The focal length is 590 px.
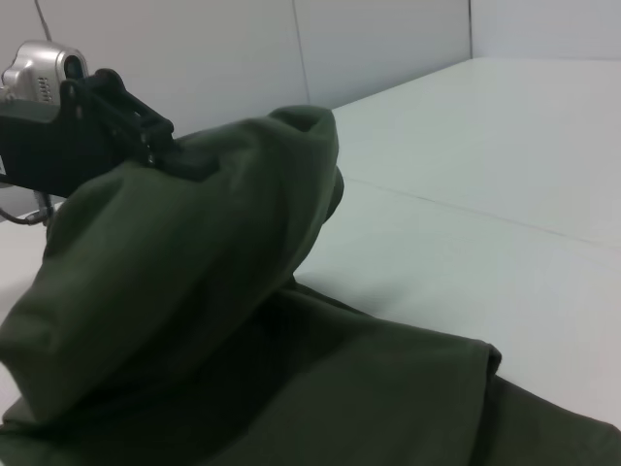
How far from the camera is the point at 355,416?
0.338 meters

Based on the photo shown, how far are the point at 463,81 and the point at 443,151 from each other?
40.3 cm

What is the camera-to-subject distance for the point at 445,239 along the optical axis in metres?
0.533

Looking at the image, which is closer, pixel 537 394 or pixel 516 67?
pixel 537 394

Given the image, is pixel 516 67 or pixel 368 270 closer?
pixel 368 270

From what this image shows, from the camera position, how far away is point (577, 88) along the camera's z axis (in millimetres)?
910

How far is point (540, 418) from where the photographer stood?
0.314 meters

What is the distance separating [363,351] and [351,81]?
32.46 inches

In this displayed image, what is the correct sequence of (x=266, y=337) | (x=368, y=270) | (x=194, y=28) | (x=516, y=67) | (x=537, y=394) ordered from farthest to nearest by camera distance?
(x=516, y=67), (x=194, y=28), (x=368, y=270), (x=266, y=337), (x=537, y=394)

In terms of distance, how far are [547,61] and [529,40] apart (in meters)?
0.061

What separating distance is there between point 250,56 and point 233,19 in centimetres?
6.4

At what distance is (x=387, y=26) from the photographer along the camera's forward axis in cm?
112.6

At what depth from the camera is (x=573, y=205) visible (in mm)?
548

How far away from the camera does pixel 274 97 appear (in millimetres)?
1041

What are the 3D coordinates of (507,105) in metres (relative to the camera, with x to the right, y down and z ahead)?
(0.290, -0.196, 0.895)

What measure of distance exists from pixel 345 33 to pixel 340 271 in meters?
0.698

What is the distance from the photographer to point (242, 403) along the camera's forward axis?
36.3 cm

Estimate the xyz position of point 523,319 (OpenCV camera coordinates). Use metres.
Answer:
(0.141, 0.058, 0.401)

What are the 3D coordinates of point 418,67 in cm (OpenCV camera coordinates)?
(20.8, -34.0, 119.8)

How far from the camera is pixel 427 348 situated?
14.83 inches

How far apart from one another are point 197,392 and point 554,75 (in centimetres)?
88.0

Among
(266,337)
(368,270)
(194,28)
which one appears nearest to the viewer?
(266,337)

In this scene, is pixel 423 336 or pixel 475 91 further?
pixel 475 91
